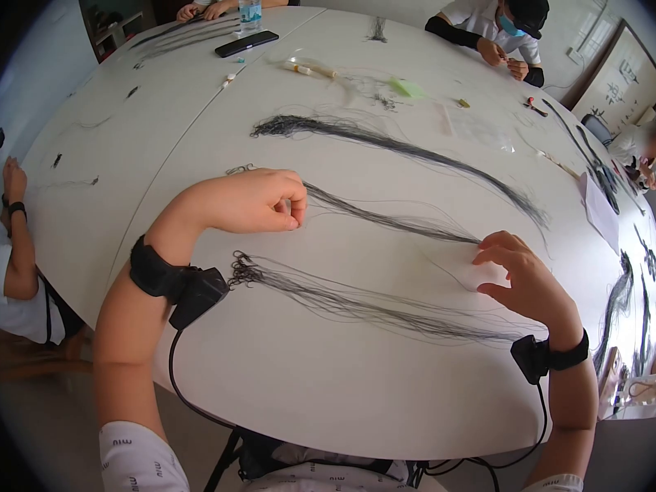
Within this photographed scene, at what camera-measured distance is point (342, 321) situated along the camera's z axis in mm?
261

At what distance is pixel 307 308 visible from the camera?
10.39 inches

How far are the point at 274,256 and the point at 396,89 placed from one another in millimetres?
386

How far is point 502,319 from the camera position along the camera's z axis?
0.266 meters

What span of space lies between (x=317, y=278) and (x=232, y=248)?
10.8 cm

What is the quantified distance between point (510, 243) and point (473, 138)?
0.238 meters

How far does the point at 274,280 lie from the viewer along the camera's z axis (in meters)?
0.272

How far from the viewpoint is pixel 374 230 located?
0.298 m

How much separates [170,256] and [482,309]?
347mm

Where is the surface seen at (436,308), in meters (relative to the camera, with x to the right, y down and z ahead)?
(0.128, 0.074, 0.270)

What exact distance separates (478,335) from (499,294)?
0.192 ft

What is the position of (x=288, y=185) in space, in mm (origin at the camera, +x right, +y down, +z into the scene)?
(-37, -57, 232)

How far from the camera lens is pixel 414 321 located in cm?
26.4

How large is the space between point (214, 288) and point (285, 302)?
87mm

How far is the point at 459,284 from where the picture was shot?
281 mm

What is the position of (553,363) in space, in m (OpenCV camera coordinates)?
(0.263, 0.141, 0.179)

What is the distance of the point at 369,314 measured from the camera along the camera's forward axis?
0.870 feet

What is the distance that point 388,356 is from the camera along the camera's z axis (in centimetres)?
25.1
